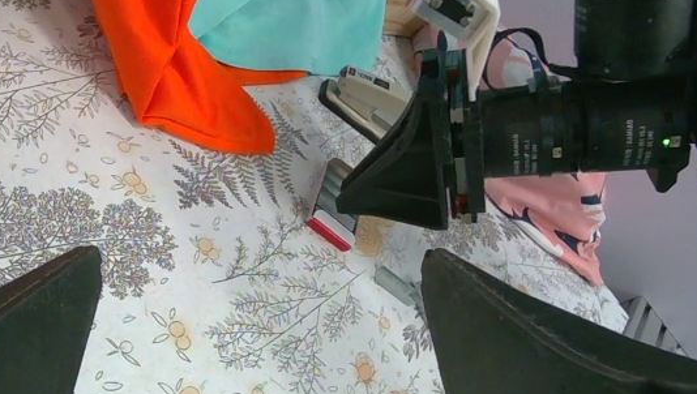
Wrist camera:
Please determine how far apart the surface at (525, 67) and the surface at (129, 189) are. Roughly 0.417 m.
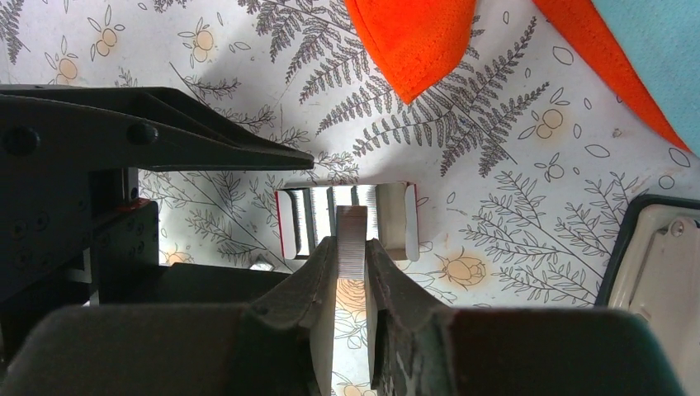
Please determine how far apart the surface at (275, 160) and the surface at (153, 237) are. Roughly 0.088 m.
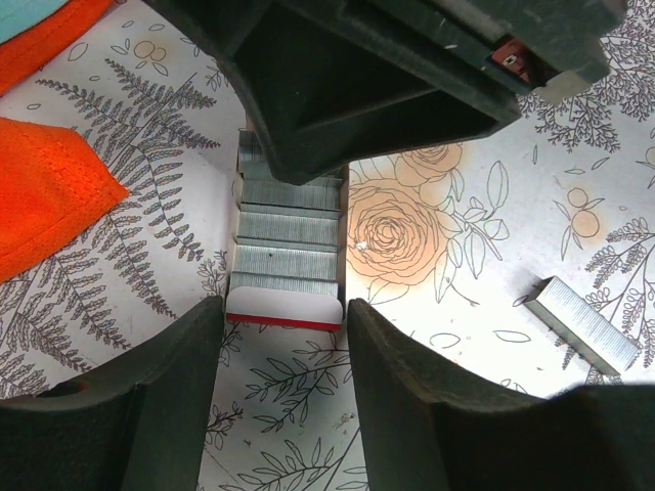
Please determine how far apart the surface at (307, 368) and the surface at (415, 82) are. Roughly 0.097 m.
